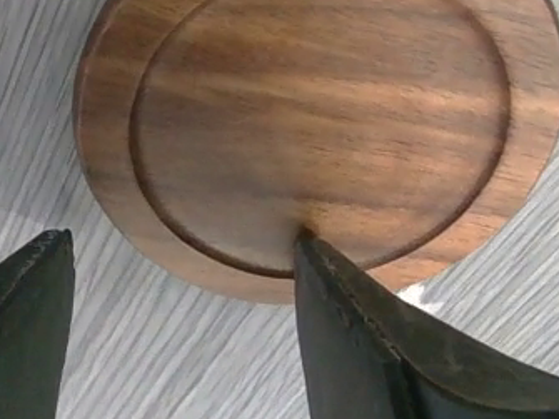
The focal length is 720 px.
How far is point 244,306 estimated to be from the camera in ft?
0.56

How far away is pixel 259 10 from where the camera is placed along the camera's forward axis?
0.364 ft

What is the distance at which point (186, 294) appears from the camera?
0.551 feet

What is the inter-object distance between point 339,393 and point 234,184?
4.4 centimetres

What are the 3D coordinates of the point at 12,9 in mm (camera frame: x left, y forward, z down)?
(47, 120, -35)

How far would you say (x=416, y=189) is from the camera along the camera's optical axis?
140mm

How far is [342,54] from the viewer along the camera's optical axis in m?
0.12

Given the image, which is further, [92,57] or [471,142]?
[471,142]

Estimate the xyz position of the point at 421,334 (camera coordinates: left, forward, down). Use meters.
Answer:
(-0.017, 0.094, 0.015)

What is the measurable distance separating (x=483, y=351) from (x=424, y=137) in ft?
0.17

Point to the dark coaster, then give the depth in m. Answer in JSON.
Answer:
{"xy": [321, 70], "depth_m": 0.119}

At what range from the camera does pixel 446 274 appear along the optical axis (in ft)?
0.56

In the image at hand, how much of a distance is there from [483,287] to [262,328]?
0.05 m

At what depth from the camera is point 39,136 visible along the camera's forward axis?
137 millimetres

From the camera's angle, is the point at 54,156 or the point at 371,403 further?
the point at 54,156

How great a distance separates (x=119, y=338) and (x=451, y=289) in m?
0.08

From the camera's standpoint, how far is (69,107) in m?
0.13
